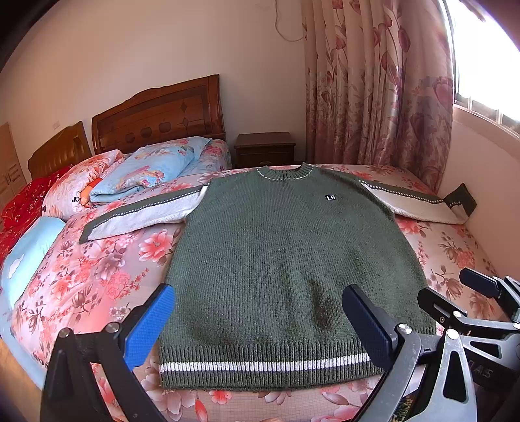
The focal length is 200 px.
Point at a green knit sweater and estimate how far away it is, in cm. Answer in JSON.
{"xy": [271, 246], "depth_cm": 31.9}
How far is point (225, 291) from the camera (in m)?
0.26
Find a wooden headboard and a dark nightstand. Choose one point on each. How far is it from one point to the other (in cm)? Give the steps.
Wooden headboard: at (185, 109), depth ≈ 144.0 cm
Dark nightstand: at (269, 148), depth ≈ 147.1 cm
Gap across the image ≈ 84.0 cm
Depth gap = 147.1 - 144.0 = 3.1 cm
Straight-line distance = √(gap across the image² + depth gap²) = √(84.0² + 3.1²) = 84.1 cm
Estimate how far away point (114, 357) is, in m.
0.05
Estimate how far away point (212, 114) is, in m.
1.49
